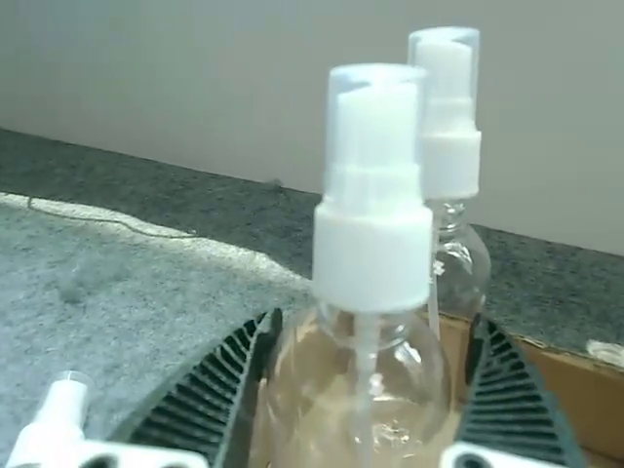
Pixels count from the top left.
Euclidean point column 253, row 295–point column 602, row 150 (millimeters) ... 225
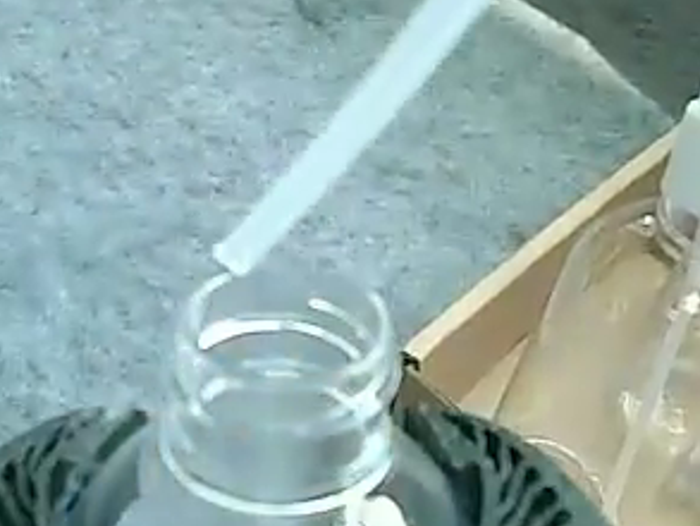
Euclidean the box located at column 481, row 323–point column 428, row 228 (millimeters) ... 75
